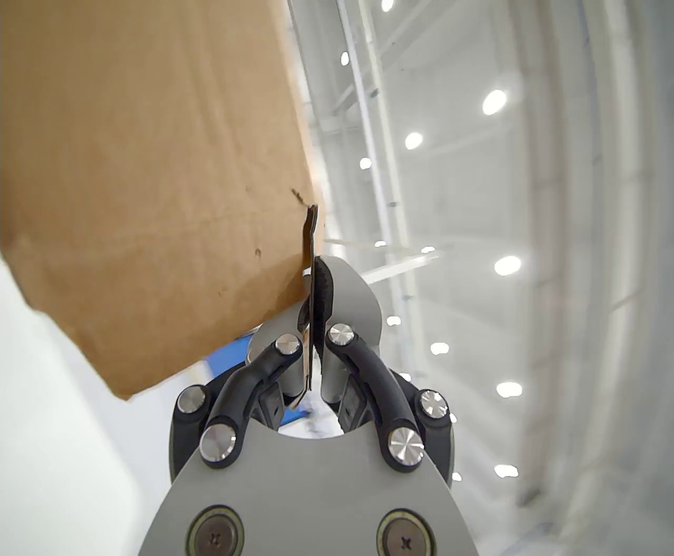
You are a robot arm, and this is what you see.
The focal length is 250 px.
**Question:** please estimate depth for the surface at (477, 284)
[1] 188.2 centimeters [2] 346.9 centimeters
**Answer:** [2] 346.9 centimeters

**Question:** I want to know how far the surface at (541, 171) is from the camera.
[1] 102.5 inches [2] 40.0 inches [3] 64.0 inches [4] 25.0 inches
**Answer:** [1] 102.5 inches

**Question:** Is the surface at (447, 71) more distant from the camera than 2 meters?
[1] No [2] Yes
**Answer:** [2] Yes

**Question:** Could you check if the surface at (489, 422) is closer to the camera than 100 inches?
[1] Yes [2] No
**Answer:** [2] No

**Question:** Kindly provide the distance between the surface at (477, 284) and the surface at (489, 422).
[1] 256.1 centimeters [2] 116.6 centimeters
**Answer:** [1] 256.1 centimeters

